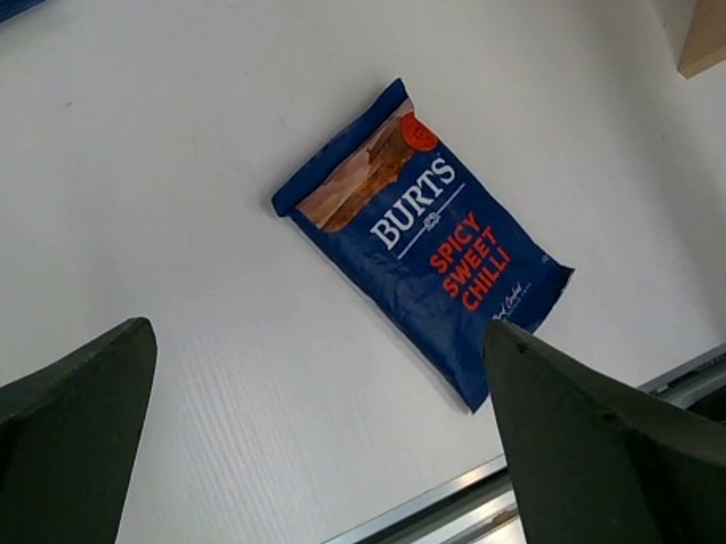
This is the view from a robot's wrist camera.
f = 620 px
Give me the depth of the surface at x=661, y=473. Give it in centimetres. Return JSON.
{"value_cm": 7.6}
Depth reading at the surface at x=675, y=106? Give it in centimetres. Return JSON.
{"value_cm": 58.1}
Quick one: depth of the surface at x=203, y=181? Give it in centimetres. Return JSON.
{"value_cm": 38.2}
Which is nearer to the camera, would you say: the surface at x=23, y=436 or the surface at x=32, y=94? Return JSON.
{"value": "surface at x=23, y=436"}
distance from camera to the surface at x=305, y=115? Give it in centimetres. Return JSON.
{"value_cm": 42.1}
